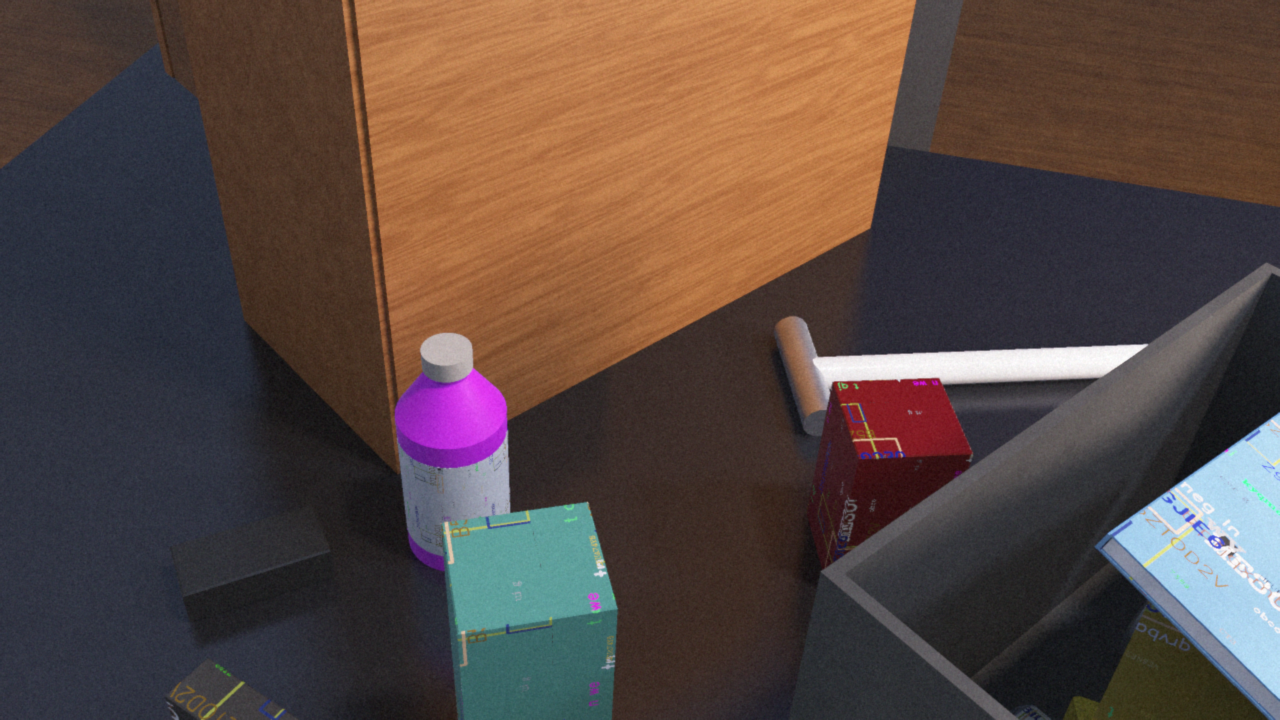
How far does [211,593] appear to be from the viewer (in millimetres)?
743

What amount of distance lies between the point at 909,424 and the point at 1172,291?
459mm

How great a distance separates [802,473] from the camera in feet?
2.869

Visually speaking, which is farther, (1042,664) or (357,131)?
(1042,664)

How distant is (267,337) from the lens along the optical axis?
3.123ft

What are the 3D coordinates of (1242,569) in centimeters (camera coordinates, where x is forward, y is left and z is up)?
(53.3, -26.4, -9.2)

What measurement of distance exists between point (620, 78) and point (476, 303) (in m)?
0.176

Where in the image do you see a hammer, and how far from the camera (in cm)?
(946, 365), 93.9 cm

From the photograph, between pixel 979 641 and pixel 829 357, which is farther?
pixel 829 357

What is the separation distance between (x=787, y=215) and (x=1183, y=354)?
401mm

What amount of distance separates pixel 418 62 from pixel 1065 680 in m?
0.531

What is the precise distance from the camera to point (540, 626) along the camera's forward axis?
1.775 ft

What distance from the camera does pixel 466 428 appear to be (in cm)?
72.0

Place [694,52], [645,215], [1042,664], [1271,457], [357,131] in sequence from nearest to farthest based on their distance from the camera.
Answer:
[1271,457]
[357,131]
[1042,664]
[694,52]
[645,215]

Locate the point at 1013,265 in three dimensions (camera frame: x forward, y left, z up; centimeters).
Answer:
(108.7, -33.3, 8.4)

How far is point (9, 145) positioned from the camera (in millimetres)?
2399

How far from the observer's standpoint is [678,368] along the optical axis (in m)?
0.957

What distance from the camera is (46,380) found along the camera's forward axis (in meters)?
0.913
